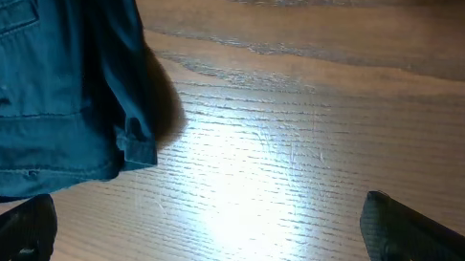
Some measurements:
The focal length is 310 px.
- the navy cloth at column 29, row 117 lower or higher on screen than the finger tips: higher
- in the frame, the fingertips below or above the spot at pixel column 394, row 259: above
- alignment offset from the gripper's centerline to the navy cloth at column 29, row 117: 12 centimetres to the left, 2 centimetres down
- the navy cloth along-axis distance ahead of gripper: 11 centimetres
